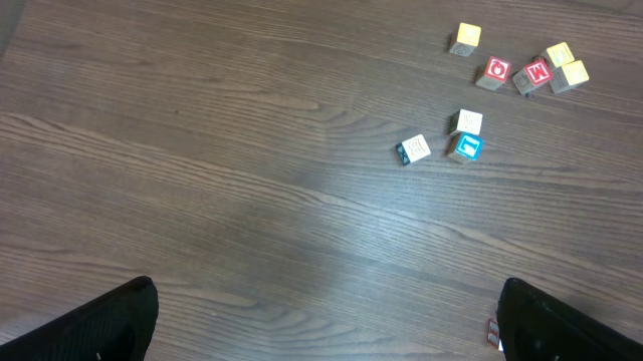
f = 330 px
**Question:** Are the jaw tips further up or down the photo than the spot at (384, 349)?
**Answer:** Up

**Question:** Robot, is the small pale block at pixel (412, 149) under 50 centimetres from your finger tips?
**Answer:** Yes

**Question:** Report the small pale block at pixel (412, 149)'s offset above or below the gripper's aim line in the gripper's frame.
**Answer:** Down by 7.9 centimetres

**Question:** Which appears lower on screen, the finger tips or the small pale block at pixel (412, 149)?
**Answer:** The finger tips

